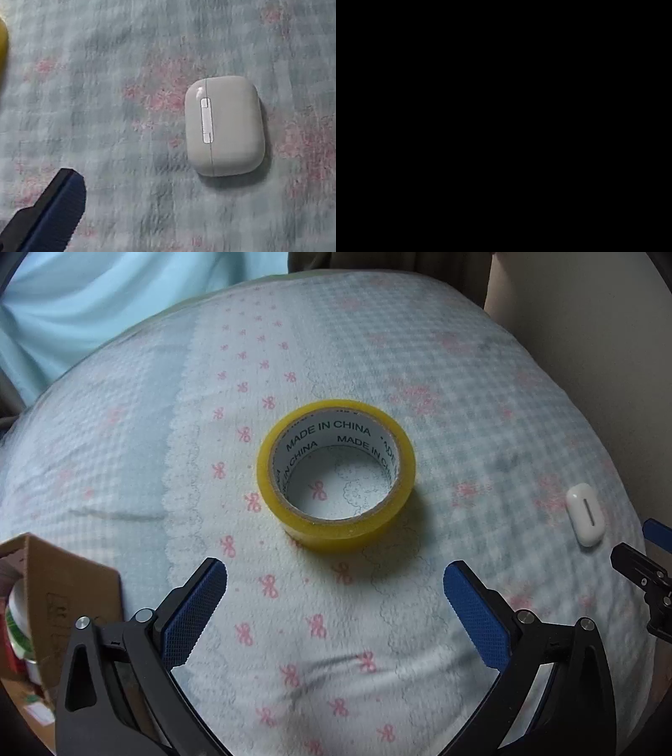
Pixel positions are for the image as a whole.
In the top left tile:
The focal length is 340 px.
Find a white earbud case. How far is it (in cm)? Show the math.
Pixel: (224, 125)
Endpoints: (218, 76), (229, 176)
Size in pixels = √((229 − 218)² + (176 − 76)²) = 101 px
True size ≈ 5.7 cm
Depth = focal length × true size ÷ size in pixels = 340 × 5.7 ÷ 101 = 19.2 cm
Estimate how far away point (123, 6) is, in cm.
24.7
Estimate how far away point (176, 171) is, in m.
0.191
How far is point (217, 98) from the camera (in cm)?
19.2
